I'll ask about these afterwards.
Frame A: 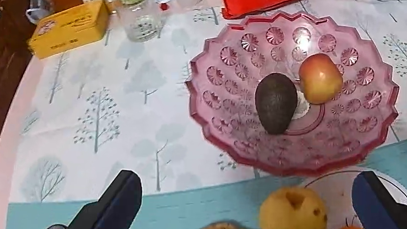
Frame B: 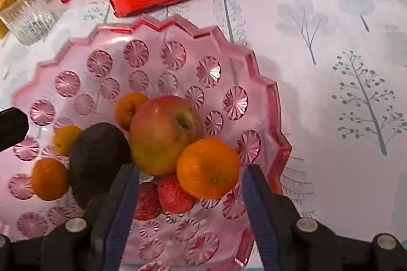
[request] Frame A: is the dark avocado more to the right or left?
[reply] right
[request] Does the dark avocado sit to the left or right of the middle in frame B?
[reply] left
